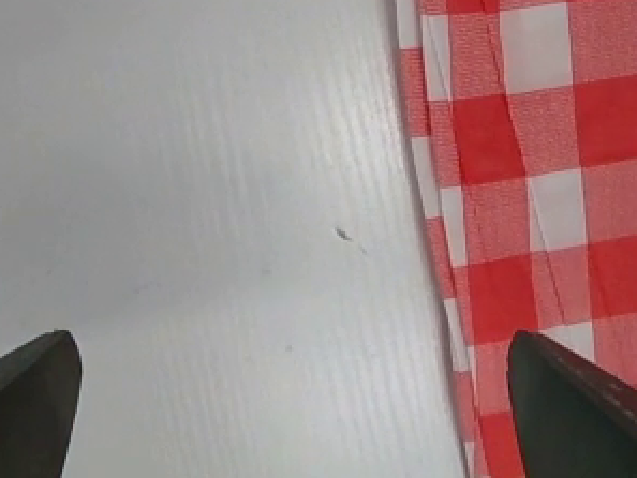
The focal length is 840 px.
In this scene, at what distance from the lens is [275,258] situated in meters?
0.333

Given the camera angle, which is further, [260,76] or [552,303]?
[552,303]

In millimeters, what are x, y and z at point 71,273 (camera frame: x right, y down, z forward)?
(-98, 14, 324)

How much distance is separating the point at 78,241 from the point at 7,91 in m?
0.061

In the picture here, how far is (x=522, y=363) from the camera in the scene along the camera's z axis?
0.478 ft

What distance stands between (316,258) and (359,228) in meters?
0.021

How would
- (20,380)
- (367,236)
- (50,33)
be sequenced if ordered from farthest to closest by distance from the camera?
(367,236) → (50,33) → (20,380)

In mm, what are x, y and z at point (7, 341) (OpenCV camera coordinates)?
(-124, 41, 326)

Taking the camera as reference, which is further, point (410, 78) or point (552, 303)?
point (552, 303)

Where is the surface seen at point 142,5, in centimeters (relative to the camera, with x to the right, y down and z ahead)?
(-6.6, -8.5, 30.9)

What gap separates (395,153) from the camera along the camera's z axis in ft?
1.087

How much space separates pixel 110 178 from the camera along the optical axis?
0.319 metres

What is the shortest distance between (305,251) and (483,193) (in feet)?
0.240

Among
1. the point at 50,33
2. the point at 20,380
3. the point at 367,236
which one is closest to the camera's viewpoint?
the point at 20,380

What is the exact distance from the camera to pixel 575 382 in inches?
4.59

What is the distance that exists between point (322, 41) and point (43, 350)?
212 mm

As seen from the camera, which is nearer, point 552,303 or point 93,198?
point 93,198

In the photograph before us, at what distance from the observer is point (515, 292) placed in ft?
1.128

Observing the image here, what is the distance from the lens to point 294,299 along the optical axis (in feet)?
1.107

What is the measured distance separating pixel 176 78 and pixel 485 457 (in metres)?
0.200

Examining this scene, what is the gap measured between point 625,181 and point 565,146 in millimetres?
30

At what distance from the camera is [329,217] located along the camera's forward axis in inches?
13.10

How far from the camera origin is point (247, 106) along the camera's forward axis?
32.1 centimetres
